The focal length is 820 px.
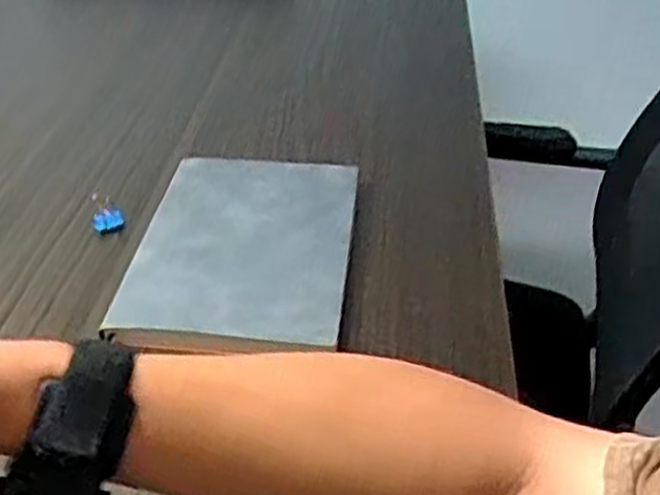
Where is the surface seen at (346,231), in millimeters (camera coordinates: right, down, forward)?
(12, -12, 607)

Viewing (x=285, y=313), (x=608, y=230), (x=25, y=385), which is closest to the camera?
(x=25, y=385)

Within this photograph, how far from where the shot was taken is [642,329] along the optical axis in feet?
3.985

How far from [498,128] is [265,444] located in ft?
2.517

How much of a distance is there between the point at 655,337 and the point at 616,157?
32.4cm

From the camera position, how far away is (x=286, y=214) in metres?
0.591

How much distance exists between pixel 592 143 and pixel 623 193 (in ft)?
0.286

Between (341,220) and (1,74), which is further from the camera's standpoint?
(1,74)

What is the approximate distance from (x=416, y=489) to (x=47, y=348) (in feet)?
0.510

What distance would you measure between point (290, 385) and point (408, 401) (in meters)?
0.050

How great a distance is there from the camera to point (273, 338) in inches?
19.34

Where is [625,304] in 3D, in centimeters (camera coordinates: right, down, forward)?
(42.3, 8.2, 119.7)

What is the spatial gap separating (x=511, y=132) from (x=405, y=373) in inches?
28.30

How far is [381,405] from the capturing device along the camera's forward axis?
1.095ft

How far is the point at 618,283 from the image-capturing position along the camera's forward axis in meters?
1.182

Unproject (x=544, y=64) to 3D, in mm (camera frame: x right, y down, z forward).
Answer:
(189, -162, 736)

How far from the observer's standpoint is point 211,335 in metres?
0.494

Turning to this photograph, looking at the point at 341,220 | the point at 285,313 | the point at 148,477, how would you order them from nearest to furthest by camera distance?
the point at 148,477, the point at 285,313, the point at 341,220

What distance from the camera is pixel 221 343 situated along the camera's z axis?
493 millimetres

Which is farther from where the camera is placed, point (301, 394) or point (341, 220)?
point (341, 220)

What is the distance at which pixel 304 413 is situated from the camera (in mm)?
322

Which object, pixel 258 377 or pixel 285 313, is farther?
pixel 285 313

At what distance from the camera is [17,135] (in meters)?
1.710
